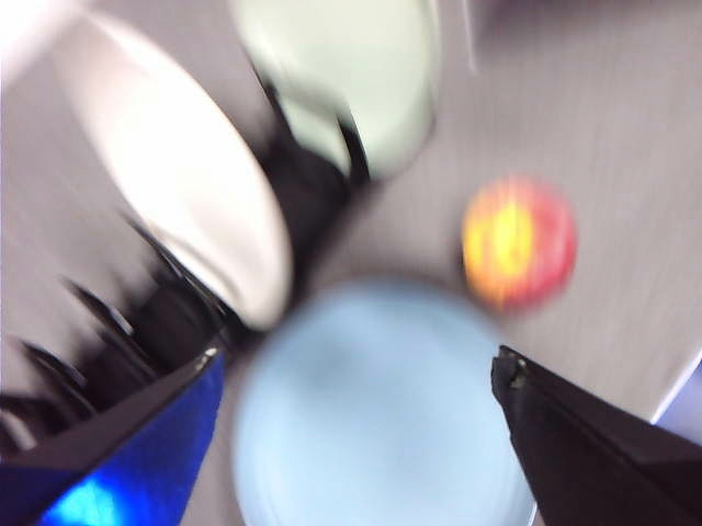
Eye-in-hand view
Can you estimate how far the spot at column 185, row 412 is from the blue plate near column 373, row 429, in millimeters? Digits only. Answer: 254
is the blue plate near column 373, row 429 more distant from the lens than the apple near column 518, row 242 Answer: yes
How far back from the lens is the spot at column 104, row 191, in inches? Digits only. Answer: 20.3
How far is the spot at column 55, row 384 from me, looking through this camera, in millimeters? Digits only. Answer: 412
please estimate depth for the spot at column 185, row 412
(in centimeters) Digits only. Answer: 9.1
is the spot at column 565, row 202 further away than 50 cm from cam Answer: no
